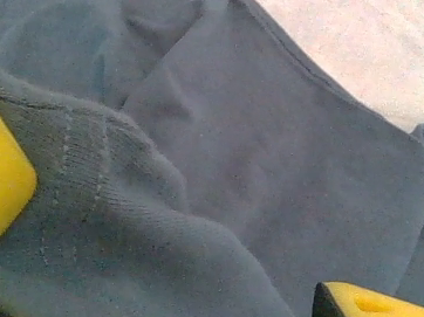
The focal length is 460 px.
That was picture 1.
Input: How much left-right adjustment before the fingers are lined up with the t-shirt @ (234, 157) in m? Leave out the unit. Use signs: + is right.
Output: 0.008
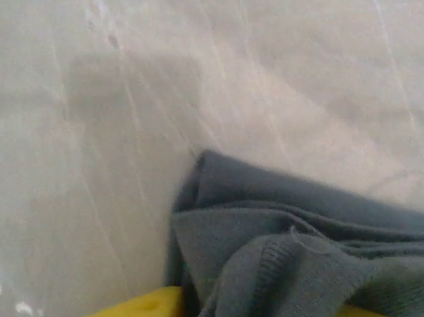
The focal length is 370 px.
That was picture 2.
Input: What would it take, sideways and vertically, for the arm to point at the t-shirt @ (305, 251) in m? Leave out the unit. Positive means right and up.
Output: [0.015, 0.026]
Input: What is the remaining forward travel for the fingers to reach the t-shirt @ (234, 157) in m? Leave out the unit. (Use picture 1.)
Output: 0.161
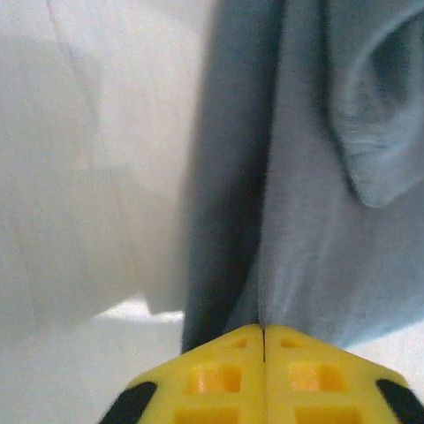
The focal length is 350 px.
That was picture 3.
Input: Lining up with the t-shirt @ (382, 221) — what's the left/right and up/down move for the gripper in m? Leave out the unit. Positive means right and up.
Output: [0.050, 0.005]
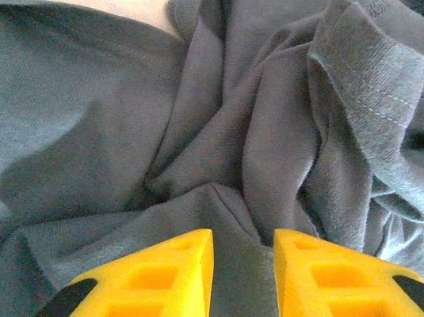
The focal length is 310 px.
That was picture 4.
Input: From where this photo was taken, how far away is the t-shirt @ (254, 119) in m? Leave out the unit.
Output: 0.123
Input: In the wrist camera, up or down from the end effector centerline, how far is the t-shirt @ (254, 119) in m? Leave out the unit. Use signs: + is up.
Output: 0.021
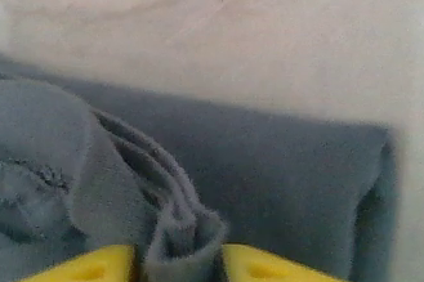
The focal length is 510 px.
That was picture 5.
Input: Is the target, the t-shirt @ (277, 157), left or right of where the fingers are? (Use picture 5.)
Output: right
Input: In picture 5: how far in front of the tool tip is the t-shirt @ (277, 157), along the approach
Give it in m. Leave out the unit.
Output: 0.041
